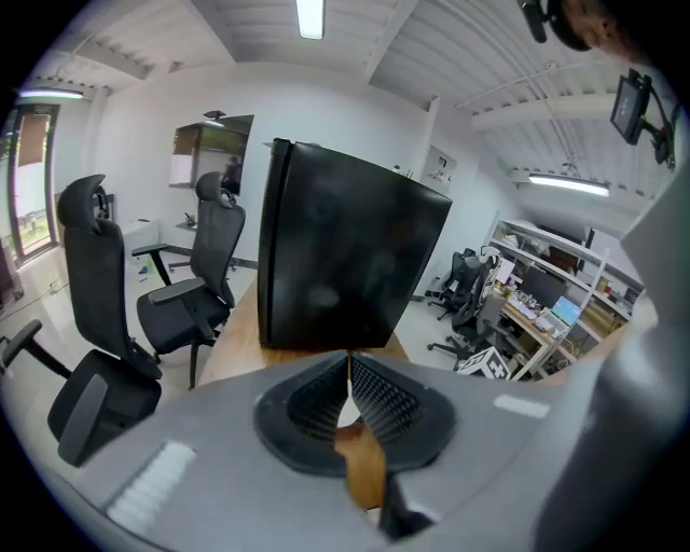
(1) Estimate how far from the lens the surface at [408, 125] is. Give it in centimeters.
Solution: About 154.9 centimeters.
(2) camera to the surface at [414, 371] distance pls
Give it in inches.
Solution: Around 3.0 inches.
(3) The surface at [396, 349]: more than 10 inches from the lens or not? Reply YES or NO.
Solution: YES.
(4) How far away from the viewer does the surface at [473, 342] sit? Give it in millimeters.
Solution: It's 1154 millimeters away.
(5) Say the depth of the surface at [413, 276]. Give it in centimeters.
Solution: 38.0 centimeters, roughly.
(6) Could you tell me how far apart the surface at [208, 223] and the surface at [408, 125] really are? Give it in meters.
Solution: Close to 2.337 meters.
